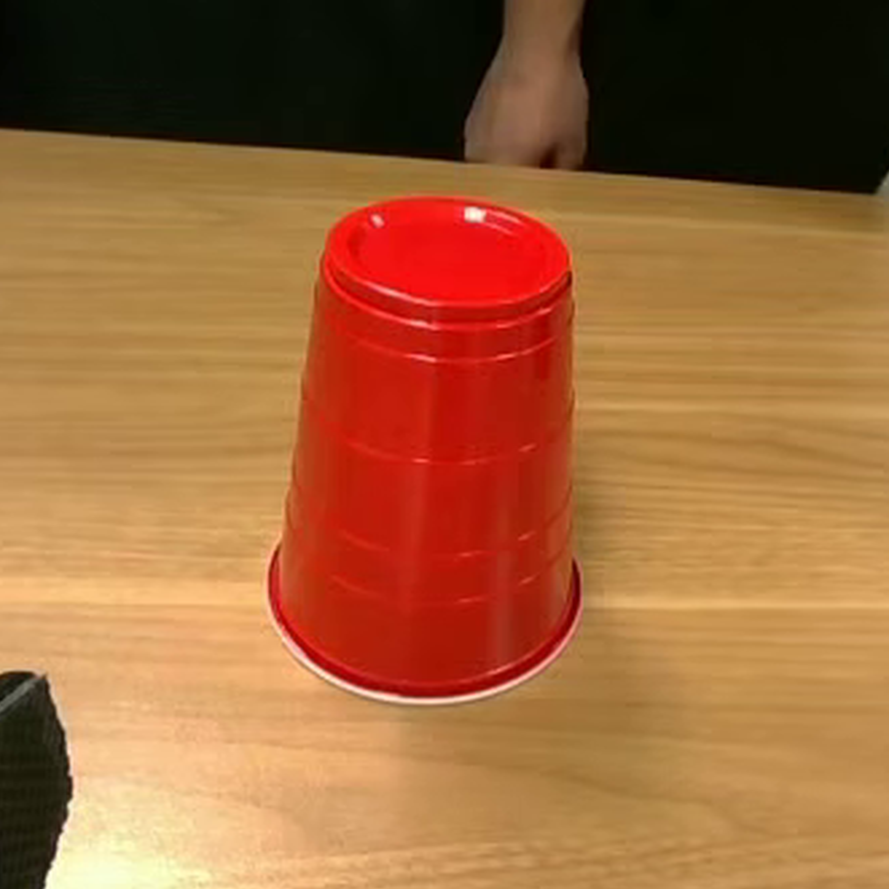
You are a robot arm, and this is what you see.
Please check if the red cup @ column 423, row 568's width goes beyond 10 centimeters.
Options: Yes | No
No
